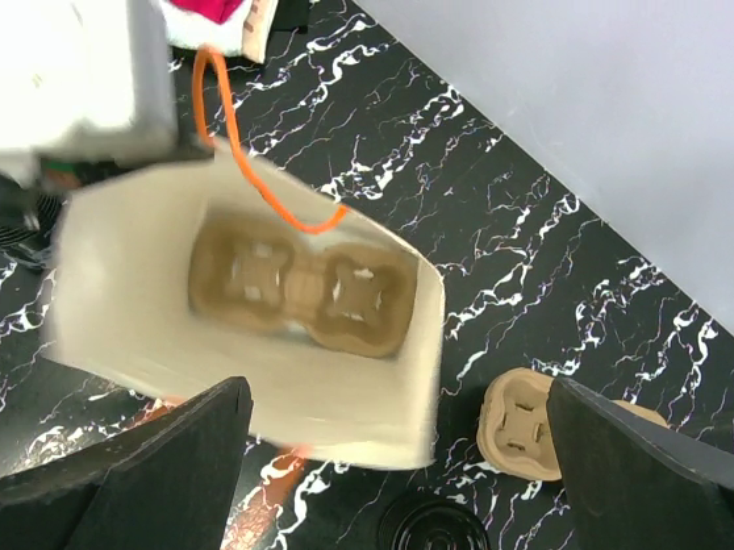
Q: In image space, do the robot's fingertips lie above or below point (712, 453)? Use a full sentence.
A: In the 2D image, the robot's fingertips are above point (712, 453).
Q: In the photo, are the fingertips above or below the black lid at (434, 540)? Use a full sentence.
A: The fingertips appear above the black lid at (434, 540) in the photo.
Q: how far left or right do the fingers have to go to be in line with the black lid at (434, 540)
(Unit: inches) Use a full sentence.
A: The arm's lateral step to align the jaws with the black lid at (434, 540) is 1.2in to the right.
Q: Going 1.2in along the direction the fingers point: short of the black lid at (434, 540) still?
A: Yes.
